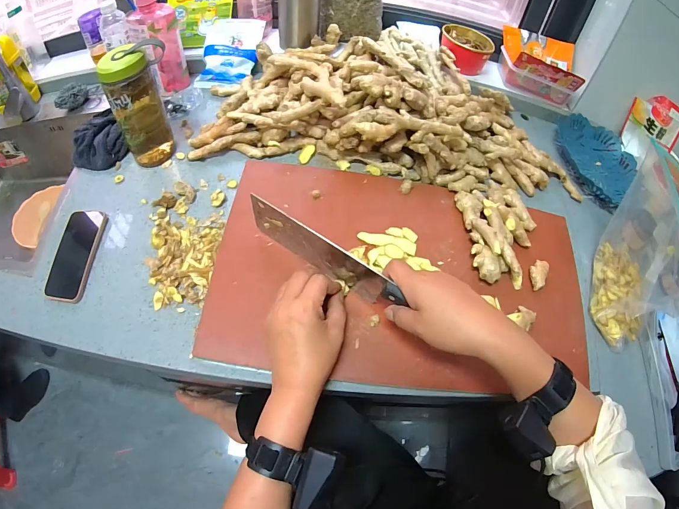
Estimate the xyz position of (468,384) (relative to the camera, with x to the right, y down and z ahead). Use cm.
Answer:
(16.1, 15.7, 41.1)

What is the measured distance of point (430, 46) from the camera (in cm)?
65.3

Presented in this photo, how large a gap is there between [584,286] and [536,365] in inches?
12.06

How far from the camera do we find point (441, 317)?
1.040 ft

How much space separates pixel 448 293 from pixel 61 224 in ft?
1.88

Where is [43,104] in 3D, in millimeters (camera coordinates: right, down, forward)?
(-712, -391, 622)

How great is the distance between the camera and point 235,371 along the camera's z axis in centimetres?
39.2

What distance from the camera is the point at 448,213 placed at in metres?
0.52

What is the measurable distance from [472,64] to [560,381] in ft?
2.10

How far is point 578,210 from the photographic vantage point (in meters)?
0.58

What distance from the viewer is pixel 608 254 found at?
51.5 cm

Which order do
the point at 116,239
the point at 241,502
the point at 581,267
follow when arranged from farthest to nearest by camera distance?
the point at 581,267
the point at 116,239
the point at 241,502

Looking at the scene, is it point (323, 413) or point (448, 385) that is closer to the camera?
point (448, 385)

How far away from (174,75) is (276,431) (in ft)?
2.09

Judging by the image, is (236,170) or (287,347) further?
(236,170)

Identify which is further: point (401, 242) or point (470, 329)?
point (401, 242)

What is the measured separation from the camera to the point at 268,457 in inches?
11.95

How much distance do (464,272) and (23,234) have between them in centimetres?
92.6

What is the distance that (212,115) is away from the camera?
0.62m

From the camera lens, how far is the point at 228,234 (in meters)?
0.47

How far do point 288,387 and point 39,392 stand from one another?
130.7 centimetres

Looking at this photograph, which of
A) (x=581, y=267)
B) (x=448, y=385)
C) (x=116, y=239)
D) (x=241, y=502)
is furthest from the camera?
(x=581, y=267)

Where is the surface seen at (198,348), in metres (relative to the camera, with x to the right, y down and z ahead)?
(-0.165, 0.109, 0.397)
